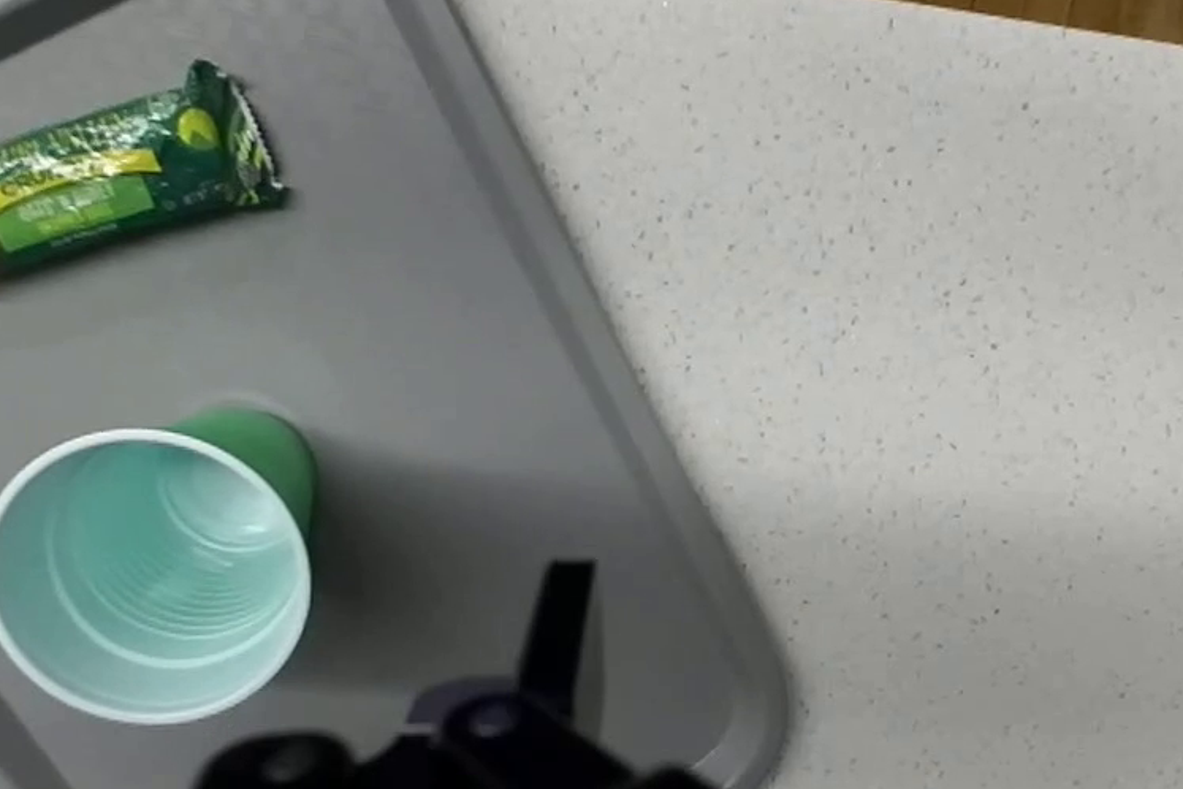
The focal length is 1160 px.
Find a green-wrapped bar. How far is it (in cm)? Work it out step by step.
Pixel: (75, 182)
Edge pixels: (48, 126), (89, 249)
Size in pixels = sqrt((89 - 48)**2 + (249 - 126)**2) = 130 px
Actual size ~ 4.3 cm
Depth = focal length * actual size / size in pixels = 1160 * 4.3 / 130 = 38.4 cm
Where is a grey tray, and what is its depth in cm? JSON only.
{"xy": [415, 327], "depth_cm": 45.0}
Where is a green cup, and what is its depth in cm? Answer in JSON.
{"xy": [148, 579], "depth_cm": 39.7}
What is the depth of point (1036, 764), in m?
0.54
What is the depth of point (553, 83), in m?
0.43
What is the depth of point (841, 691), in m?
0.52
